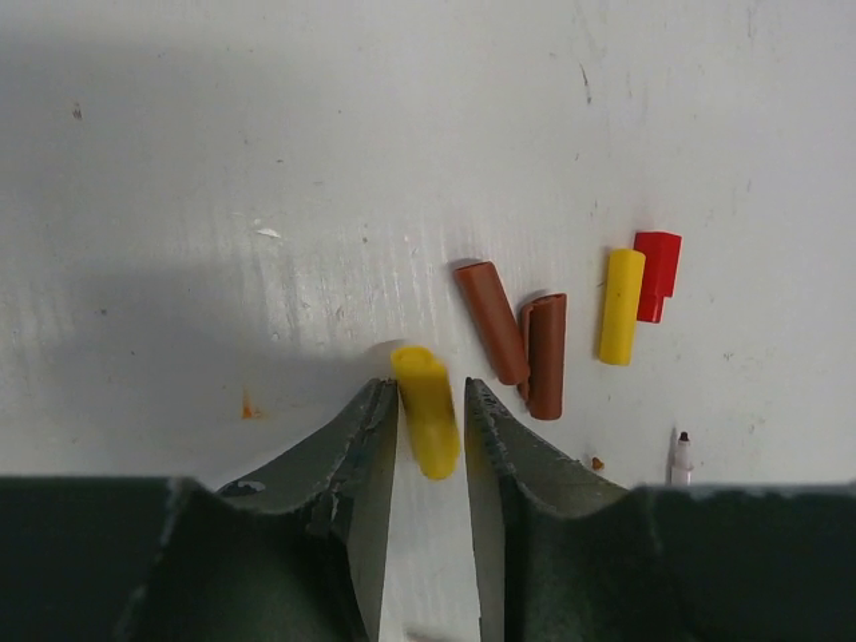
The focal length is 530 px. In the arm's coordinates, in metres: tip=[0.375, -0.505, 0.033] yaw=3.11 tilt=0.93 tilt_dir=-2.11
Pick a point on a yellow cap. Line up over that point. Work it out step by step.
Yellow cap: at (428, 408)
Where the gripper would land: (428, 389)
Offset right in the picture: about -0.001 m
Offset up in the picture: about -0.005 m
Picture right, in the arm's axes = (cos(yaw), sin(yaw)) = (cos(3.11), sin(3.11)) = (-1.000, 0.032)
Picture up, in the arm's axes = (-sin(yaw), cos(yaw)) = (-0.032, -1.000)
Move = offset right * picture right + offset up * picture up = -0.001 * (-1.000, 0.032) + (-0.005) * (-0.032, -1.000) = (0.001, 0.005) m
Target = tip + move = (0.375, -0.505) + (0.001, 0.005) = (0.376, -0.500) m
Length of the move = sqrt(0.001^2 + 0.005^2) = 0.005 m
Lined up before moving (within 0.02 m)? 0.005 < 0.02, so yes
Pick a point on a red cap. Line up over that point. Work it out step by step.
Red cap: at (658, 272)
Where the gripper would land: (428, 389)
Offset right in the picture: about 0.094 m
Offset up in the picture: about 0.034 m
Picture right, in the arm's axes = (cos(yaw), sin(yaw)) = (cos(3.11), sin(3.11)) = (-1.000, 0.032)
Picture up, in the arm's axes = (-sin(yaw), cos(yaw)) = (-0.032, -1.000)
Move = offset right * picture right + offset up * picture up = 0.094 * (-1.000, 0.032) + 0.034 * (-0.032, -1.000) = (-0.095, -0.031) m
Target = tip + move = (0.375, -0.505) + (-0.095, -0.031) = (0.280, -0.536) m
Length of the move = sqrt((-0.095)^2 + (-0.031)^2) = 0.100 m
Lined up before moving (within 0.02 m)? 0.100 >= 0.02, so no
